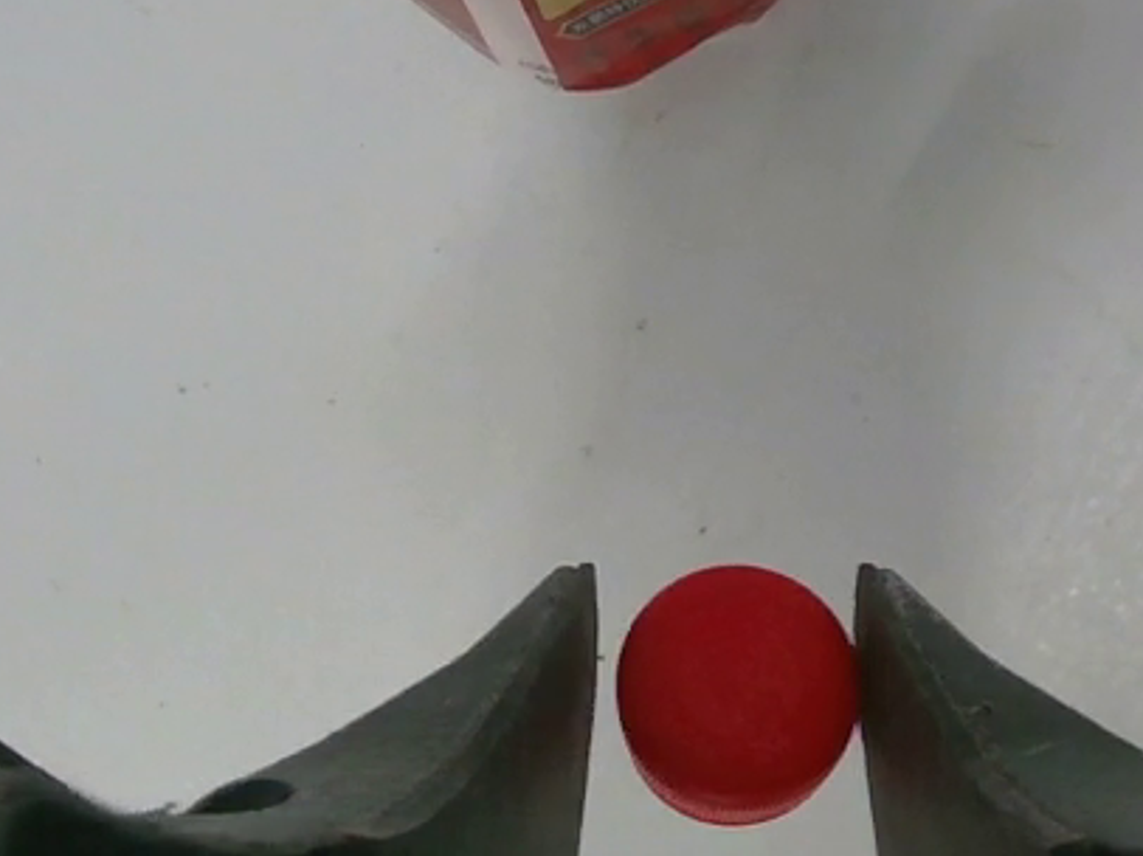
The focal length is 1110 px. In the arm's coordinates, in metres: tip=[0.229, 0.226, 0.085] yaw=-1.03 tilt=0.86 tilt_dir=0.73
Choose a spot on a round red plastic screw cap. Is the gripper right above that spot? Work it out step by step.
Round red plastic screw cap: pixel (736, 685)
Where the gripper would land: (724, 593)
Gap right in the picture: about 0.006 m
Gap up in the picture: about -0.008 m
Picture right, in the arm's axes = (cos(yaw), sin(yaw)) = (cos(-1.03), sin(-1.03)) = (0.515, -0.857)
Picture up, in the arm's axes = (-sin(yaw), cos(yaw)) = (0.857, 0.515)
Move = gap right * picture right + gap up * picture up = 0.006 * (0.515, -0.857) + (-0.008) * (0.857, 0.515) = (-0.004, -0.009) m
Target = tip + move = (0.229, 0.226) + (-0.004, -0.009) = (0.225, 0.217) m
Distance to move = sqrt((-0.004)^2 + (-0.009)^2) = 0.010 m
Lined up (within 0.02 m)? 0.010 < 0.02, so yes
